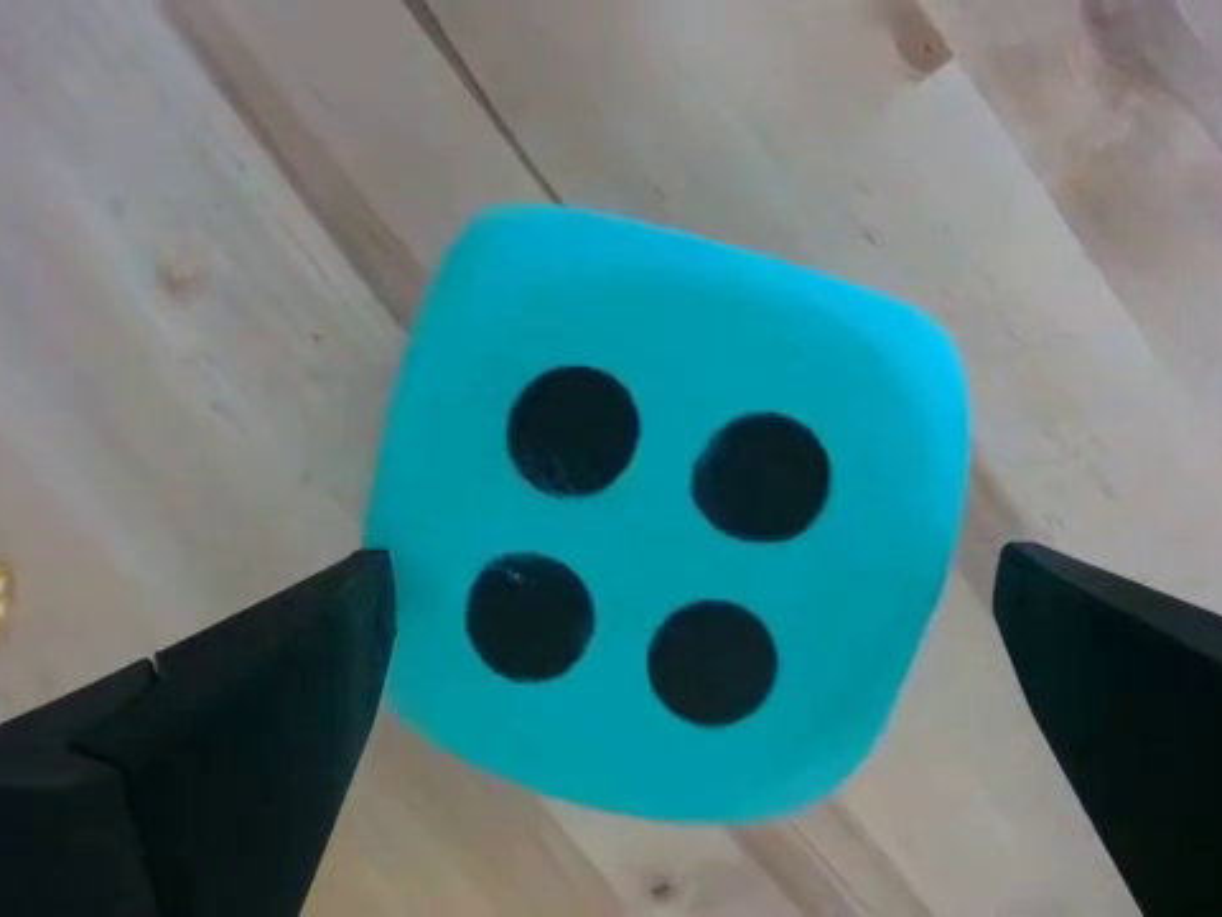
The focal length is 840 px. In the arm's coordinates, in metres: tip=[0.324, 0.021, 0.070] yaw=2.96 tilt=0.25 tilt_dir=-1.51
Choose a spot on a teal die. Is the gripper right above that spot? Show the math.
Teal die: at (663, 518)
Where the gripper would land: (721, 594)
Error right in the image ≈ -0.008 m
Error up in the image ≈ 0.011 m
Image right, in the arm's axes = (cos(yaw), sin(yaw)) = (cos(2.96), sin(2.96)) = (-0.984, 0.181)
Image up, in the arm's axes = (-sin(yaw), cos(yaw)) = (-0.181, -0.984)
Move = error right × image right + error up × image up = -0.008 × (-0.984, 0.181) + 0.011 × (-0.181, -0.984) = (0.006, -0.012) m
Goal = tip + move = (0.324, 0.021) + (0.006, -0.012) = (0.330, 0.009) m
Distance to move = √(0.006² + (-0.012)²) = 0.013 m
Lined up (within 0.02 m)? 0.013 < 0.02, so yes
